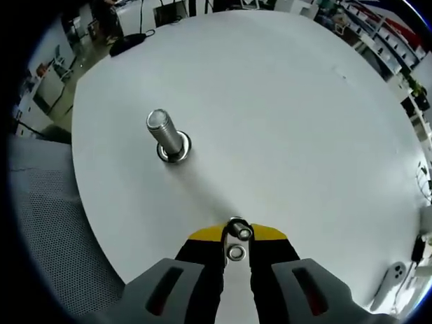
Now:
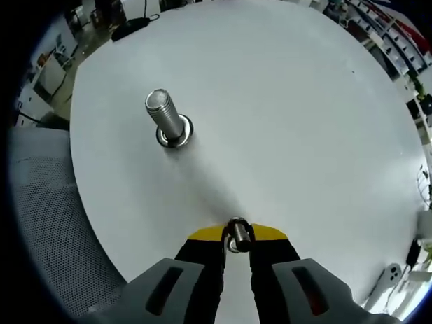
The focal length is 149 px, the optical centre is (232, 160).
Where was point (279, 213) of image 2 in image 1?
[276, 219]
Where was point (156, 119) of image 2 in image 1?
[157, 136]
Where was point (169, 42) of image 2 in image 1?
[165, 57]
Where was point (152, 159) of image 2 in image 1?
[154, 173]
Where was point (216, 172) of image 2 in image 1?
[214, 184]
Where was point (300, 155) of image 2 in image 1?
[294, 164]
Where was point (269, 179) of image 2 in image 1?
[265, 188]
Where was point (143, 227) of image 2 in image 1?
[146, 237]
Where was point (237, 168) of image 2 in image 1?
[234, 180]
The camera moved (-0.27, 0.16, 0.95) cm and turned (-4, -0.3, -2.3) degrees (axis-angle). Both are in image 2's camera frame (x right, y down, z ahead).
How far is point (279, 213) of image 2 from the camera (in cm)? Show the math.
Same point in image 1: (276, 219)
Lens distortion: too large to triangulate
Depth ≈ 13.9 cm
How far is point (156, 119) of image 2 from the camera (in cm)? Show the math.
Same point in image 1: (157, 136)
Lens distortion: too large to triangulate
Depth ≈ 9.5 cm
